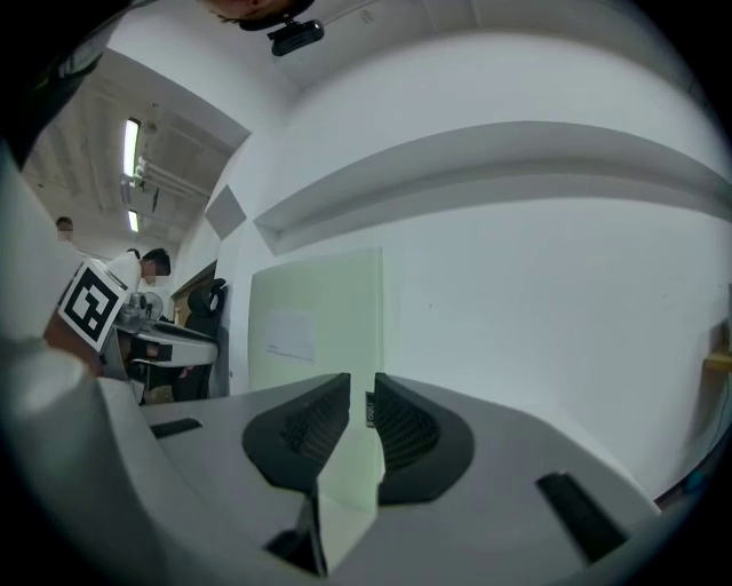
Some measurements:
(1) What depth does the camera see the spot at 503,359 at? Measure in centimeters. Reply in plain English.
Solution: Approximately 34.7cm.
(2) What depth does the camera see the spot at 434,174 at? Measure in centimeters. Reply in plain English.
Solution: Maybe 50.5cm.
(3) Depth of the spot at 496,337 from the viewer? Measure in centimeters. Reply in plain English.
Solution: 36.6cm.
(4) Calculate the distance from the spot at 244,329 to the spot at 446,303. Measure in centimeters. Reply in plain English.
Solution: My estimate is 82.4cm.
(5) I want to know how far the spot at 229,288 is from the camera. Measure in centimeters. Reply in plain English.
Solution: 68.4cm.
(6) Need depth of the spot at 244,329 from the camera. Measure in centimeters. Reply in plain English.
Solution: Close to 68.2cm.
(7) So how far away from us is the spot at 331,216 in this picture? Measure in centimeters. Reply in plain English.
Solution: 69.8cm, roughly.
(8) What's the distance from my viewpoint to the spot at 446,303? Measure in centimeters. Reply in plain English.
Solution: Its depth is about 43.9cm.
